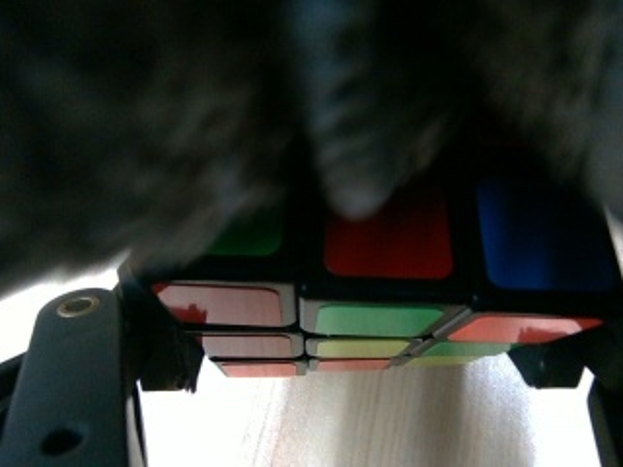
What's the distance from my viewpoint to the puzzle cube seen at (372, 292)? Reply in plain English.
Close to 6.2 centimetres.

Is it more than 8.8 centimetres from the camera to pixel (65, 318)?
No

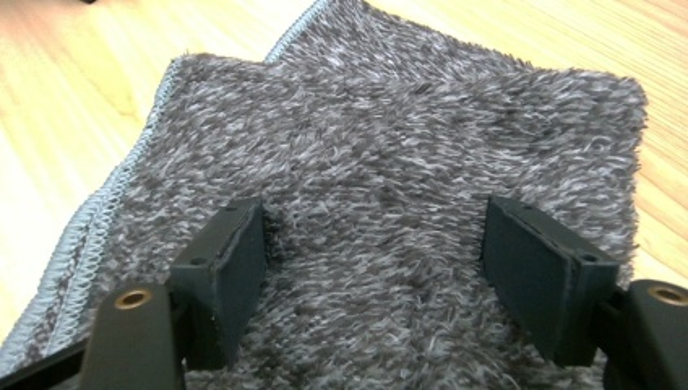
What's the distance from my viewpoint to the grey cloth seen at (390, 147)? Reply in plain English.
Close to 10.4 centimetres.

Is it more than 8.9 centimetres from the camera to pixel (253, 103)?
Yes

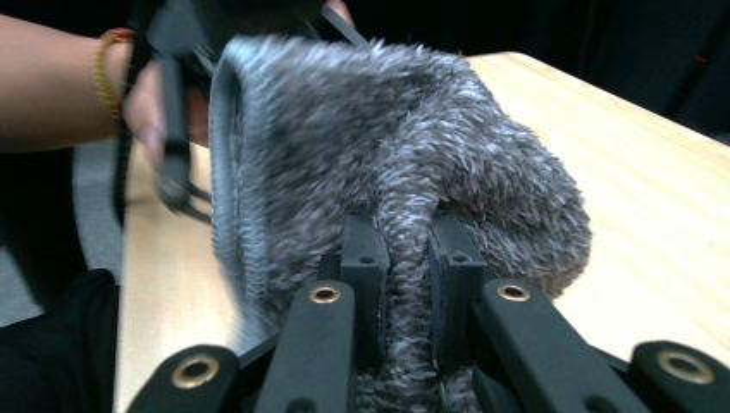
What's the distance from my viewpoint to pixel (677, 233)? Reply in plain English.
Close to 30.3 centimetres.

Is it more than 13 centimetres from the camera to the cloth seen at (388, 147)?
No

